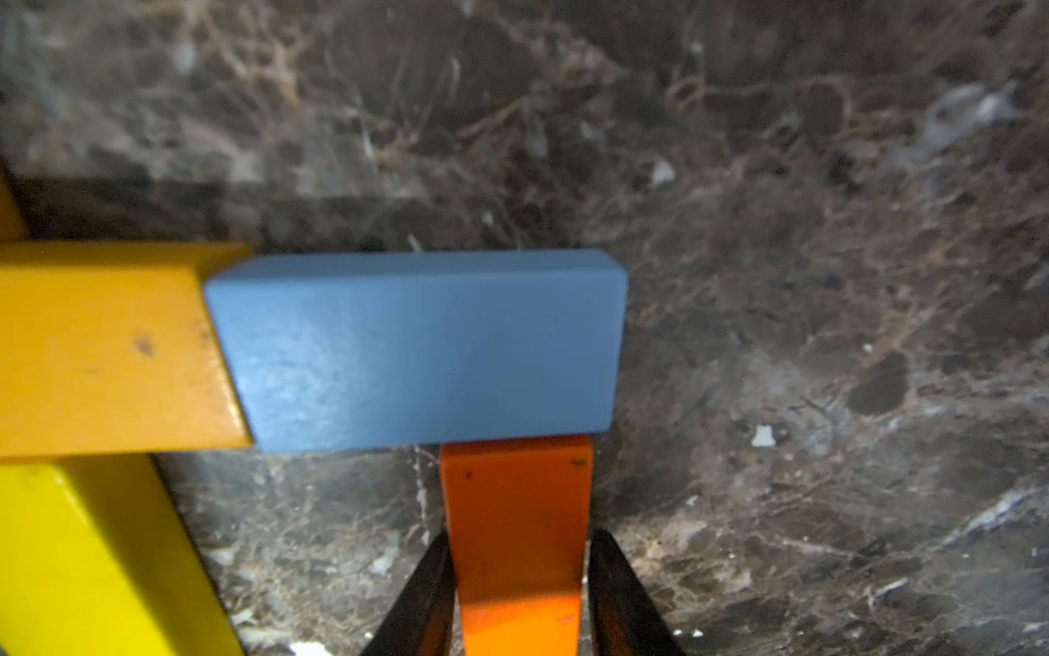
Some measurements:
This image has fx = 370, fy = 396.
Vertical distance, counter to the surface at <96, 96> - 0.0 in.
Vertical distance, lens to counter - 2.6 in.
